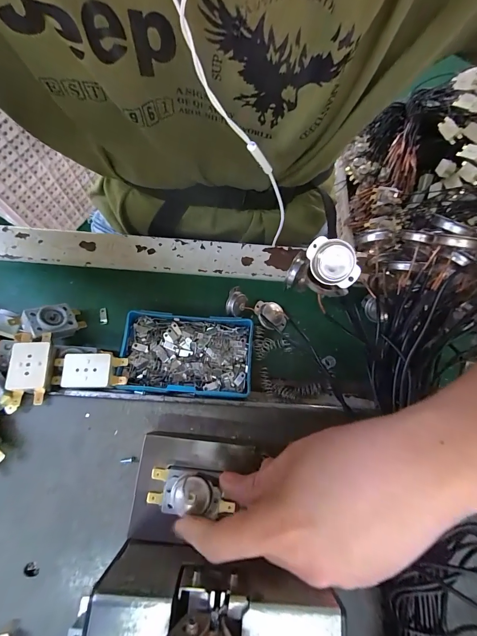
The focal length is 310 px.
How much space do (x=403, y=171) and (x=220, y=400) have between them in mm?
655

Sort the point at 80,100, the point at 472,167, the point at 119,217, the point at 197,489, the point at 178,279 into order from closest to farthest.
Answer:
the point at 197,489, the point at 80,100, the point at 178,279, the point at 119,217, the point at 472,167

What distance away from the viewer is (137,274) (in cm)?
31.7

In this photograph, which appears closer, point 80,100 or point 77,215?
point 80,100

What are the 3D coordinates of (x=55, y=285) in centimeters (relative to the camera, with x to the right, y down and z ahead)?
(-18.2, -3.3, 31.1)

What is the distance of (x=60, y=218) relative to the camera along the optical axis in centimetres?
100.6

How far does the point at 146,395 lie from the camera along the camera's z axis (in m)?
0.27

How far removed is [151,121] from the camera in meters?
0.23

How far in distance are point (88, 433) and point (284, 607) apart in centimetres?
17.7

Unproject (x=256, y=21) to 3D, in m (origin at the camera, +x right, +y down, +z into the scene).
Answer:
(0.009, -0.161, 0.168)

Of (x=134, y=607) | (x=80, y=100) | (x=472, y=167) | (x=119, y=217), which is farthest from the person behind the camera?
(x=472, y=167)

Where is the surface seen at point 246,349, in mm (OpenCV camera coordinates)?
(7, 29, 288)

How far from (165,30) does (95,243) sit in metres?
0.20

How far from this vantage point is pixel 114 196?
37.1cm

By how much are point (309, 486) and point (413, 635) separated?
5.70 inches

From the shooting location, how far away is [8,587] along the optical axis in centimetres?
21.9

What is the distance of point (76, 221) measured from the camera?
106.4cm

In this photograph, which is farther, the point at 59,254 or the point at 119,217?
the point at 119,217

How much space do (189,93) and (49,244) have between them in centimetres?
21.0

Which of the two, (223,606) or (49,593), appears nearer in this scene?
(223,606)

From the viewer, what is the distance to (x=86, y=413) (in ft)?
0.82

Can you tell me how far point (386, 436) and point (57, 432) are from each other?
0.775 ft

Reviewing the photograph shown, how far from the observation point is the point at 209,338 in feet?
0.96
